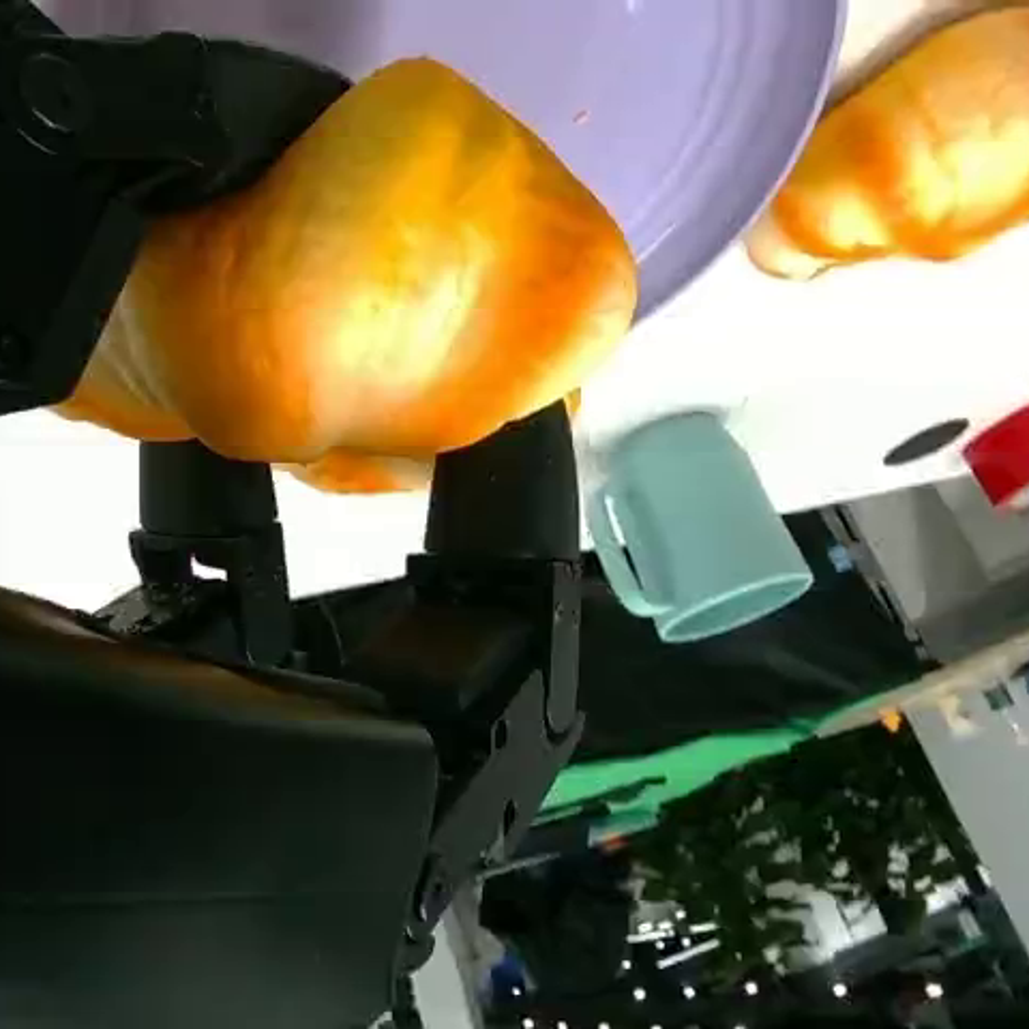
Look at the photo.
**Question:** If arms enter from the left and right edges of the photo and the nearer arm always does the grasp, should the left arm take the teal mug?
**Answer:** no

**Question:** To slide the plate at pixel (678,106) to the nearest side edge of the photo, which way should it move, right or left?
**Answer:** right

